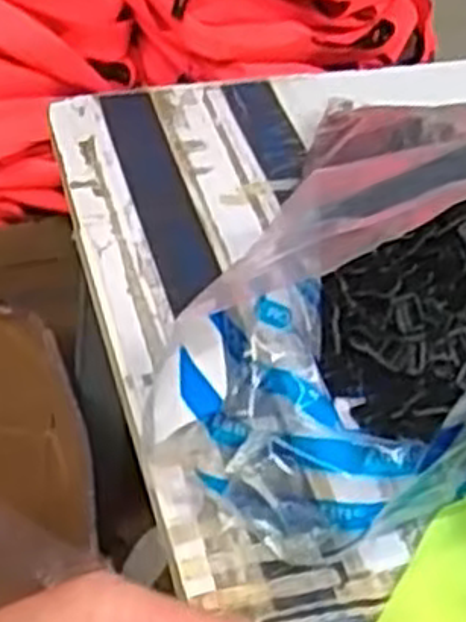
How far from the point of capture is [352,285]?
58.2cm

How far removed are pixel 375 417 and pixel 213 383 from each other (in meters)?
0.097

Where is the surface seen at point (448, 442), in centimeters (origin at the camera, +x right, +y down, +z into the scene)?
(8.6, 5.2, 43.1)

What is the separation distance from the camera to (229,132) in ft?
2.343

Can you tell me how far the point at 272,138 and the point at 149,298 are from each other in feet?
0.615

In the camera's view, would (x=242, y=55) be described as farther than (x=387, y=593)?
Yes

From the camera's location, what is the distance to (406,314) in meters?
0.580

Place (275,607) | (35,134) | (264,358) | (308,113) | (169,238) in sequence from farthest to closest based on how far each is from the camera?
(35,134), (308,113), (169,238), (264,358), (275,607)

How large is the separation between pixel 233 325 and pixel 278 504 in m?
0.092

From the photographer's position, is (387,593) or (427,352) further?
(427,352)

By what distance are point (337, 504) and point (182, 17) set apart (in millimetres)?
567

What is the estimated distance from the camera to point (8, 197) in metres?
0.941

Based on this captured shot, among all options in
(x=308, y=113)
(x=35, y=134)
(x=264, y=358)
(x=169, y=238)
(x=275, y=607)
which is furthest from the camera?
(x=35, y=134)

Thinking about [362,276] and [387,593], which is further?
[362,276]

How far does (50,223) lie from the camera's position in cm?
98.7

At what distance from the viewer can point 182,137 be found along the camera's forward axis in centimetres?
70.9

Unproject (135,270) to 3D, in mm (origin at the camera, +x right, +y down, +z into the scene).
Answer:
(-59, -25, 610)

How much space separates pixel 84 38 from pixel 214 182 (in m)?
0.337

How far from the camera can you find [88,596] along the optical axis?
0.305 metres

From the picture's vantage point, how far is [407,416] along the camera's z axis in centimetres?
53.7

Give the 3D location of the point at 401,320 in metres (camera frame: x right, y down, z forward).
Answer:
(0.092, 0.004, 0.579)

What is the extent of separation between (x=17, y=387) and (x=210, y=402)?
2.038 feet

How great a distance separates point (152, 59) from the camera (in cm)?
107.1
